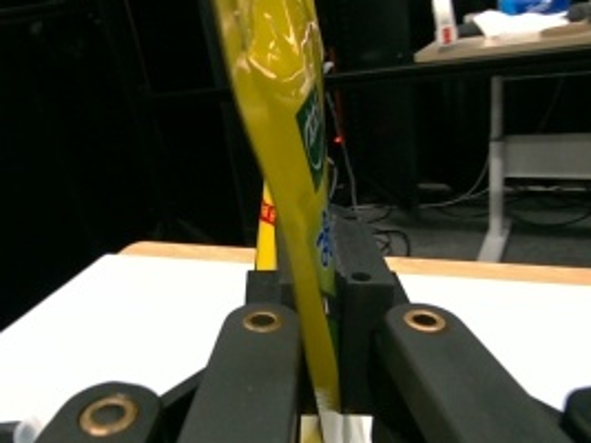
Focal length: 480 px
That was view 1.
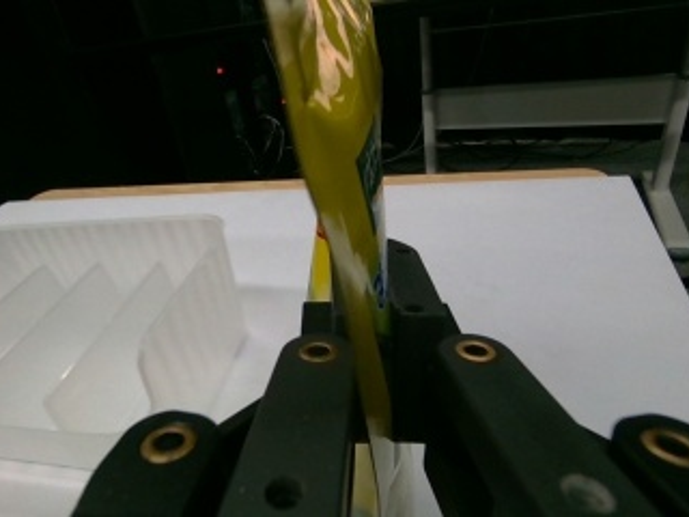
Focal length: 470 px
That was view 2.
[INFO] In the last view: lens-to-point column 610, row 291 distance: 0.3 metres
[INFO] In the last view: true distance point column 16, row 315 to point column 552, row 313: 0.4 metres
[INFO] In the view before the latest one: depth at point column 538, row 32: 1.2 metres
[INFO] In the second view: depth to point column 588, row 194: 0.4 metres
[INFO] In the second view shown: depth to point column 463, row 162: 2.0 metres
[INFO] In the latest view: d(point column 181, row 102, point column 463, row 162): 1.2 metres
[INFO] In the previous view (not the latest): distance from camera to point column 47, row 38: 1.3 metres
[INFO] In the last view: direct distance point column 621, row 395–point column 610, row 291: 0.1 metres
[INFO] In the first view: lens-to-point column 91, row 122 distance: 1.5 metres
